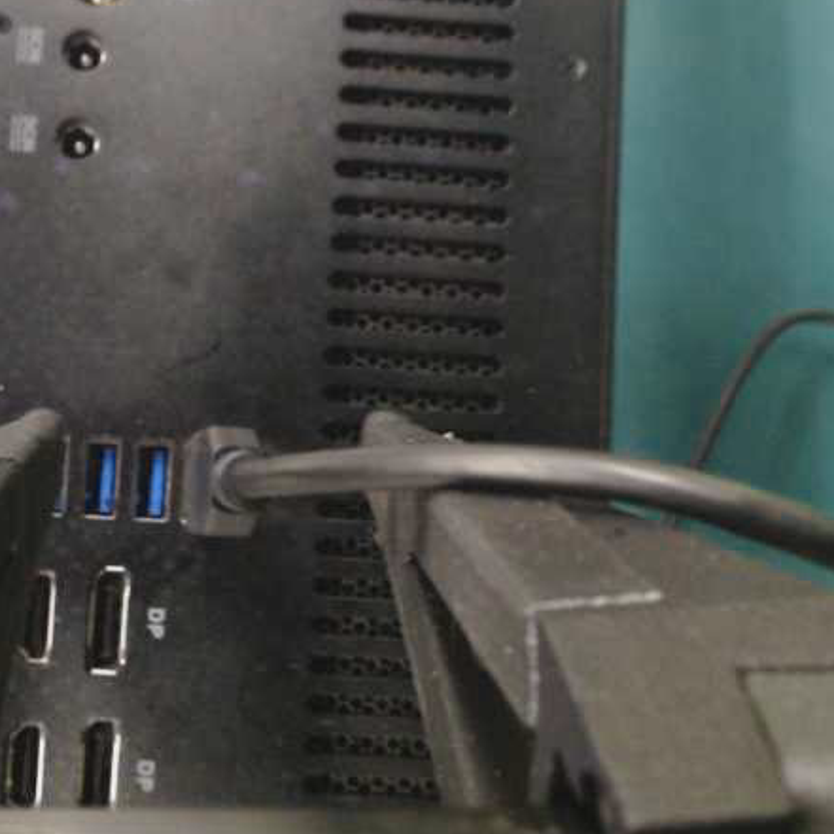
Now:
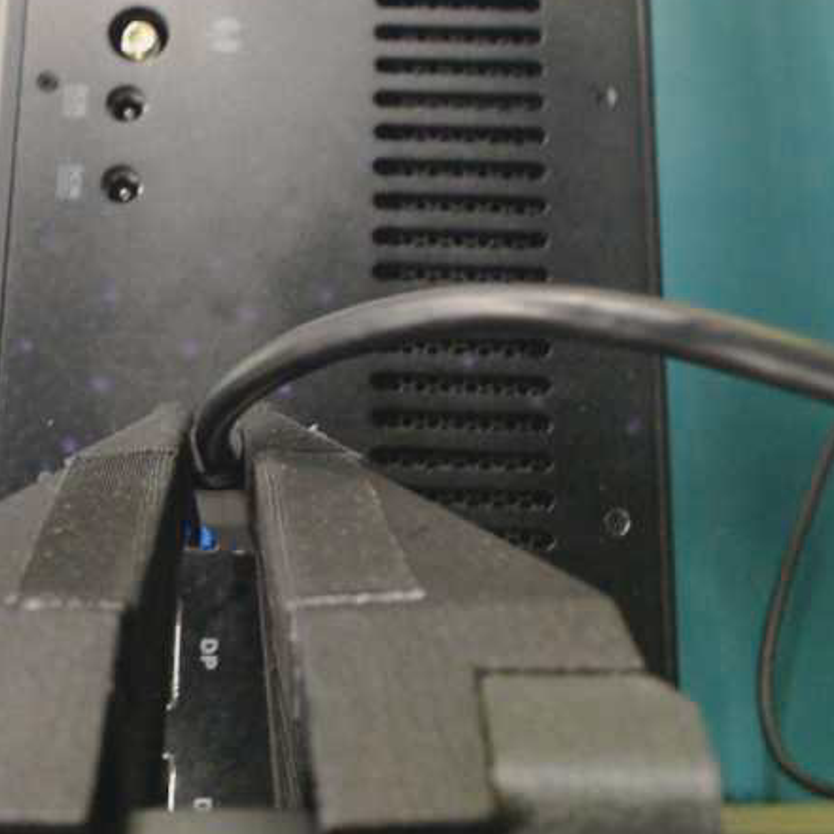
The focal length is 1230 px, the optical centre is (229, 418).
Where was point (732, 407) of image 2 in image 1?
[663, 334]
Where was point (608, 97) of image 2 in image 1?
[577, 68]
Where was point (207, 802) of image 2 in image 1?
[150, 765]
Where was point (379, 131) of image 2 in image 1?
[344, 93]
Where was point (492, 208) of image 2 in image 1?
[454, 180]
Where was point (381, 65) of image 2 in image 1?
[349, 21]
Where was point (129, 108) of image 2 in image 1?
[86, 55]
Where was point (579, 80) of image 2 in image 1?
[549, 49]
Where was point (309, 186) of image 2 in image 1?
[270, 149]
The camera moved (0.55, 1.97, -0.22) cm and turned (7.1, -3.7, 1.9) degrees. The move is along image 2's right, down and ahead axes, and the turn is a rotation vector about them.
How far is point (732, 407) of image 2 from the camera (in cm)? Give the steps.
In image 1: (663, 334)
Lens distortion: small
With the camera's turn undone = (663, 334) rotated by (-7.1, 3.7, -1.9) degrees = (753, 470)
Disparity in y = 470 - 407 = 63 px
Pixels from centre = 470 - 418 = 52 px
Depth = (focal length * move down - pixels from centre * move ahead) / disparity = (1230 * 1.97 - 52 * (-0.22)) / 63 = (2423.1 - (-11.44)) / 63 = 2434.54 / 63 = 38.6 cm
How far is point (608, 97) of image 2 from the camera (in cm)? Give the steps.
In image 1: (577, 68)
Lens distortion: small
With the camera's turn undone = (577, 68) rotated by (-7.1, 3.7, -1.9) degrees = (644, 210)
Disparity in y = 210 - 97 = 113 px
Pixels from centre = 210 - 418 = -208 px
Depth = (focal length * move down - pixels from centre * move ahead) / disparity = (1230 * 1.97 - (-208) * (-0.22)) / 113 = (2423.1 - 45.76) / 113 = 2377.34 / 113 = 21.0 cm
